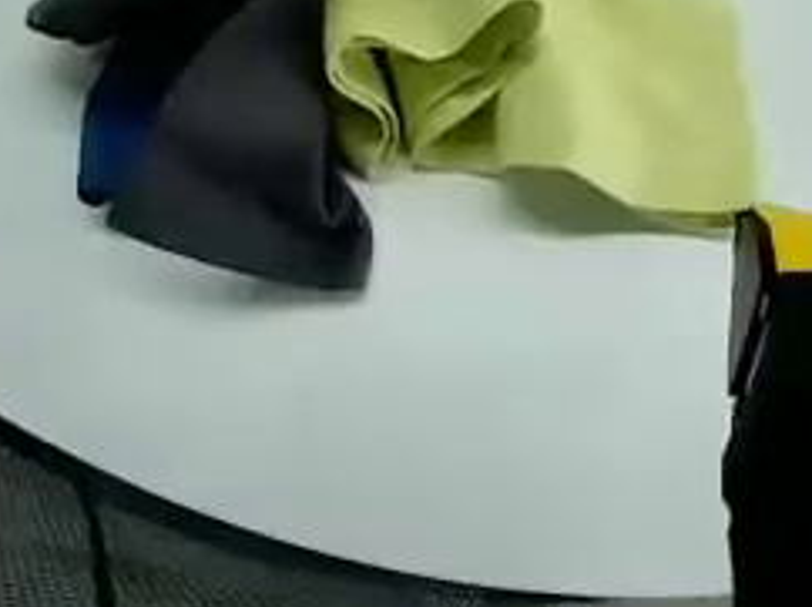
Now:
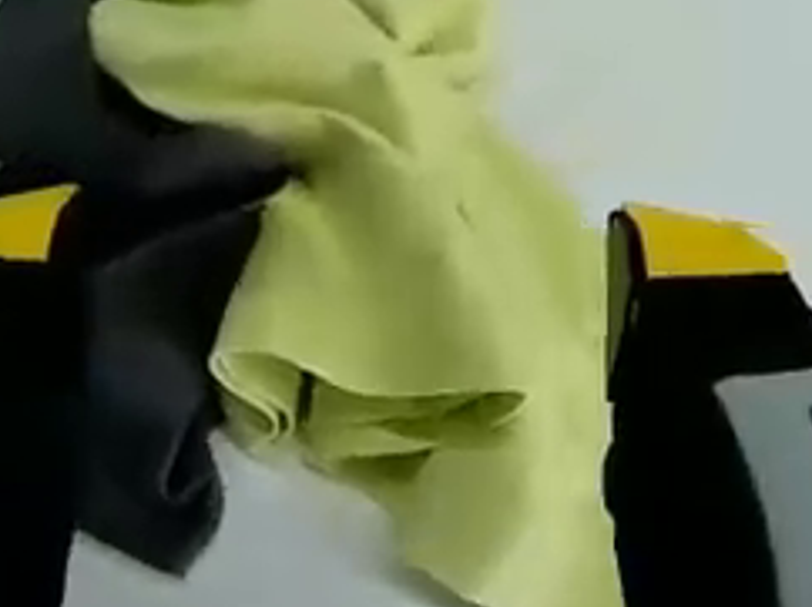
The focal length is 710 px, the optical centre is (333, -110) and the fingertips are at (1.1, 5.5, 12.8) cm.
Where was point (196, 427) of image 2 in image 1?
[329, 155]
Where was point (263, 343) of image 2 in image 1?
[357, 34]
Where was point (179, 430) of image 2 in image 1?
[320, 153]
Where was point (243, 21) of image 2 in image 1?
out of view
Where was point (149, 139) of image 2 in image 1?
out of view
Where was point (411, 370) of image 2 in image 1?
[459, 27]
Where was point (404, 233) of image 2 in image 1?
out of view
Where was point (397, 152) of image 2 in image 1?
out of view
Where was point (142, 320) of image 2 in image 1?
[266, 54]
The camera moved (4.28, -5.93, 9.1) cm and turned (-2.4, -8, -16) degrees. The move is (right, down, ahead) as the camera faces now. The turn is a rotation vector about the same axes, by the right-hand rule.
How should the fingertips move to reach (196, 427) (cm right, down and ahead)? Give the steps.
Match in image 1: (329, 155)
Lens distortion: too large to triangulate
Estimated depth ≈ 14.5 cm
Right of the camera ≈ -3.6 cm
Down from the camera ≈ 14.2 cm
Offset = (right, down, depth) - fingertips = (-3.6, 14.2, 14.5) - (1.1, 5.5, 12.8) = (-4.7, 8.7, 1.7) cm
Between the fingers? no
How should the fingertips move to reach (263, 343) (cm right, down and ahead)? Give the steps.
Match in image 1: (357, 34)
Lens distortion: too large to triangulate
Estimated depth ≈ 13.6 cm
Right of the camera ≈ -1.6 cm
Down from the camera ≈ 10.2 cm
Offset = (right, down, depth) - fingertips = (-1.6, 10.2, 13.6) - (1.1, 5.5, 12.8) = (-2.7, 4.7, 0.8) cm
Between the fingers? no
